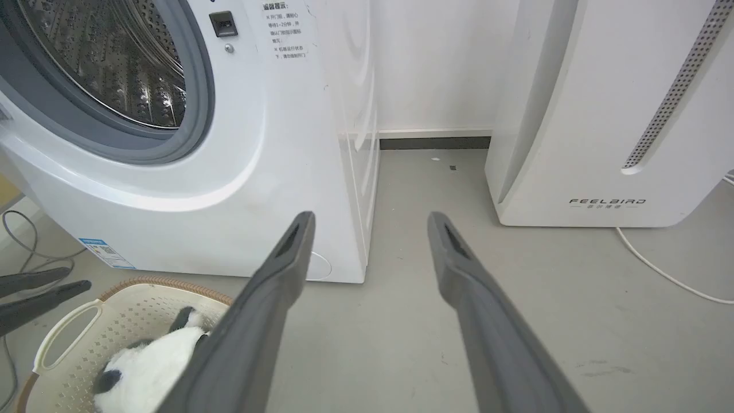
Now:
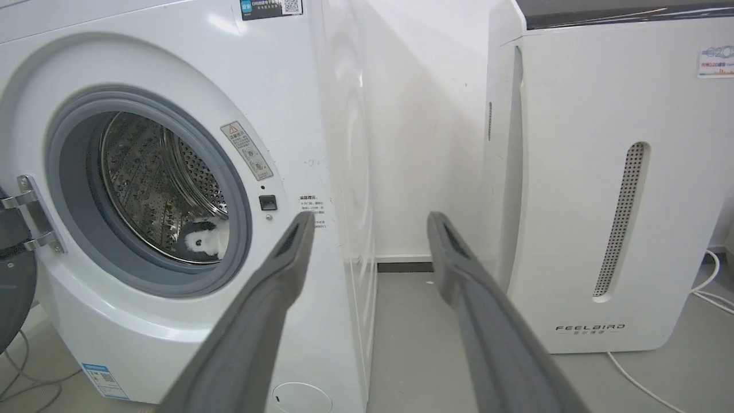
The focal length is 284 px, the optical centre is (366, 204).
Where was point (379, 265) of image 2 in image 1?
[382, 141]
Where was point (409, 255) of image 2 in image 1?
[417, 130]
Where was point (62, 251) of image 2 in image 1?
[5, 118]
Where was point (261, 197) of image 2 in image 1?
[213, 16]
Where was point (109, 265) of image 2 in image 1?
[61, 130]
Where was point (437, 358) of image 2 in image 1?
hidden
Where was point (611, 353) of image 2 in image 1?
[620, 228]
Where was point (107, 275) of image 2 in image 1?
[64, 142]
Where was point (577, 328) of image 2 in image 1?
[592, 201]
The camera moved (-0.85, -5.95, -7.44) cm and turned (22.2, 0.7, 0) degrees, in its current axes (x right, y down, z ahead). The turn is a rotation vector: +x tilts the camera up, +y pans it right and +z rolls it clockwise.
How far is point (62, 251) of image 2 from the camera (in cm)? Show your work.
In image 1: (5, 118)
Lens distortion: too large to triangulate
Estimated depth: about 46.9 cm
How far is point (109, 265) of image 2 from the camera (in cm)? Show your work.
In image 1: (61, 130)
Lens distortion: too large to triangulate
Estimated depth: about 47.2 cm
